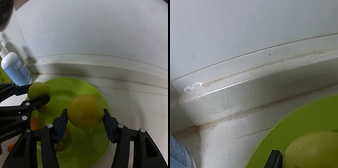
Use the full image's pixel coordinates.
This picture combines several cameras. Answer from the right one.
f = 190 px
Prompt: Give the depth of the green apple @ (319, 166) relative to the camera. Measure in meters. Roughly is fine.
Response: approx. 0.08 m

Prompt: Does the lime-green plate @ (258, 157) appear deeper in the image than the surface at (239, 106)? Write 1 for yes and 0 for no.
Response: 0

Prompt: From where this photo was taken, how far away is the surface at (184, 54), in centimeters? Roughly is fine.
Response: approx. 17 cm

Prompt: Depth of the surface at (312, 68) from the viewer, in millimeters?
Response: approx. 187 mm

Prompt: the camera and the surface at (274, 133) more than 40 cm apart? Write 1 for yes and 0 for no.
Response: 0

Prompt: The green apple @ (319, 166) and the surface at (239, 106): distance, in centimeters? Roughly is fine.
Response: approx. 13 cm

